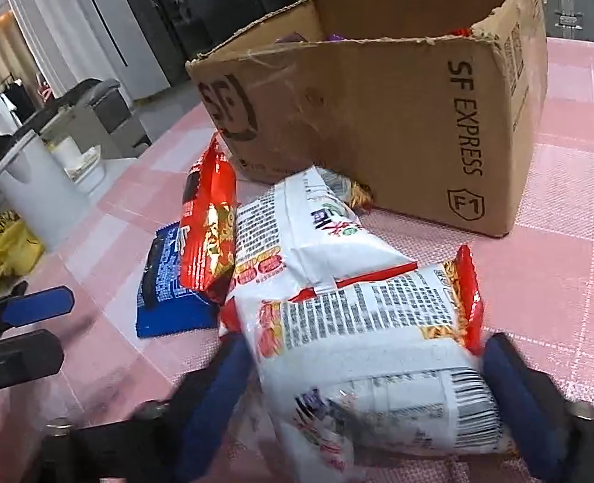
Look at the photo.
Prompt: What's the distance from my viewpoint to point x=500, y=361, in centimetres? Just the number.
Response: 8.9

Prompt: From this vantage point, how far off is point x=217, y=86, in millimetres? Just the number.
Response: 235

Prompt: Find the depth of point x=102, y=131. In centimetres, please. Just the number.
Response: 135.9

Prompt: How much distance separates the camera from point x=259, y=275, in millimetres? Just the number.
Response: 150

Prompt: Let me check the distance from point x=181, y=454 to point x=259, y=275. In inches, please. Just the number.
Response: 3.5

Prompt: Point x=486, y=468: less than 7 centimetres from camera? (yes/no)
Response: No.

